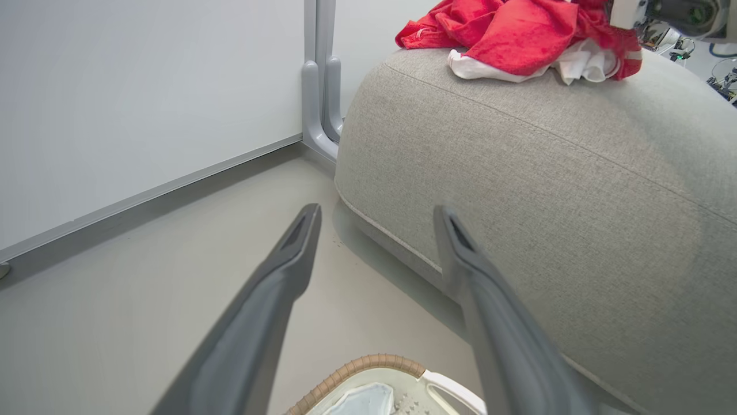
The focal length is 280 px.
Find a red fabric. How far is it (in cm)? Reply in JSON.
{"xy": [515, 33], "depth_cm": 28.3}
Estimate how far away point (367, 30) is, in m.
0.658
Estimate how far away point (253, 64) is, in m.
0.502
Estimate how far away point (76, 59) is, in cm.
32.2
